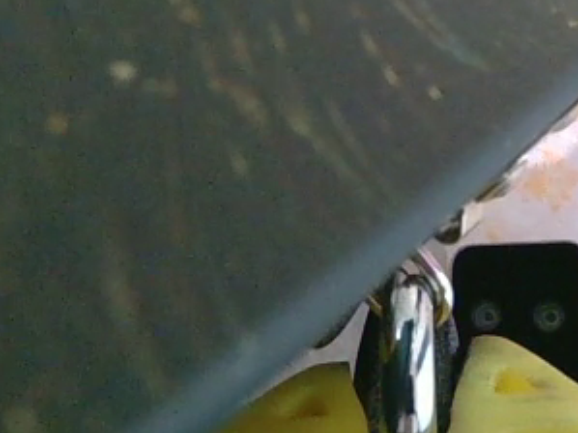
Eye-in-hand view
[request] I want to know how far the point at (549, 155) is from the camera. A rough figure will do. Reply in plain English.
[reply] The depth is 70cm.
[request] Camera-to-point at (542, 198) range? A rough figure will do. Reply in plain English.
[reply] The camera is 70cm from the point at (542, 198).
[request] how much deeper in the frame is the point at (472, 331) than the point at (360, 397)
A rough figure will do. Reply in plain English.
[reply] The point at (472, 331) is 13cm farther back.
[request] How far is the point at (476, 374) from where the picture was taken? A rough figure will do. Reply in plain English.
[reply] It's roughly 9cm from the lens.
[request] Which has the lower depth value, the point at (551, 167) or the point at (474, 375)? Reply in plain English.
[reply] The point at (474, 375), I think.
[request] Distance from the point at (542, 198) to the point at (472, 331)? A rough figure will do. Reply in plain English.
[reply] 52cm
